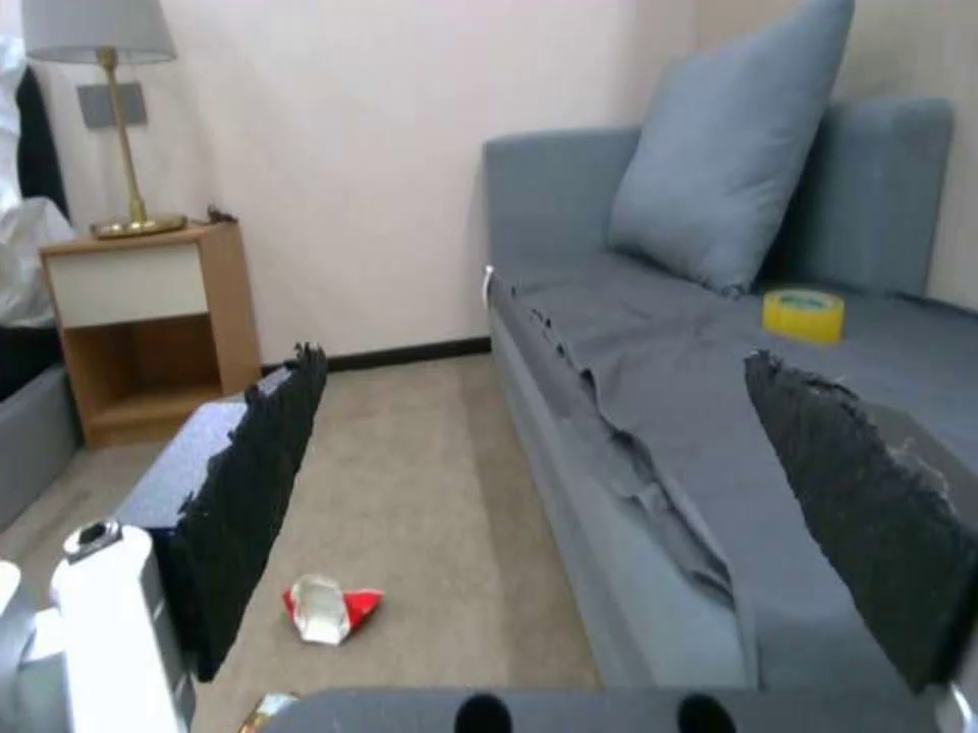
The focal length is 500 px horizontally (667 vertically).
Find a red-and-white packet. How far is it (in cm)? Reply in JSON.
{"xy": [327, 614], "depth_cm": 81.8}
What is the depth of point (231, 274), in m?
1.550
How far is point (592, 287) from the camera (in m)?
1.150
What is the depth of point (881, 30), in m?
1.059
